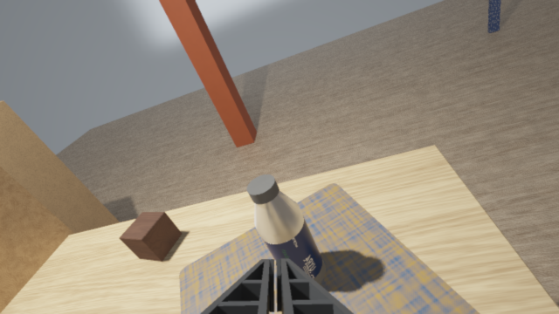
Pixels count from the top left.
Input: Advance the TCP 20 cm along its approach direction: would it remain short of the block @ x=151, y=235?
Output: yep
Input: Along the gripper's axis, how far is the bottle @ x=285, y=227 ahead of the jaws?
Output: approximately 14.5 cm
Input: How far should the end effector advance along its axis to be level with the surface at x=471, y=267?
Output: approximately 15.0 cm
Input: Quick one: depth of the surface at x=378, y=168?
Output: approximately 45.6 cm
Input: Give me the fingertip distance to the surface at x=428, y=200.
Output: approximately 31.4 cm
